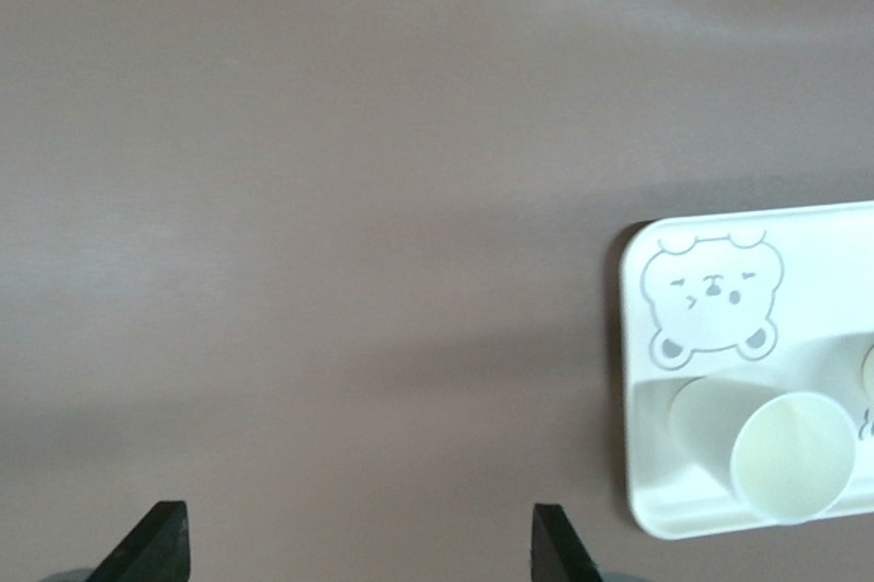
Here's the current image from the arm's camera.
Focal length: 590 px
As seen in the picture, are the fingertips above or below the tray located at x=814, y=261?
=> Below
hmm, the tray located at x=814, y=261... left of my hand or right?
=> Right
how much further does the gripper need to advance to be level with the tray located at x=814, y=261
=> Approximately 9.5in
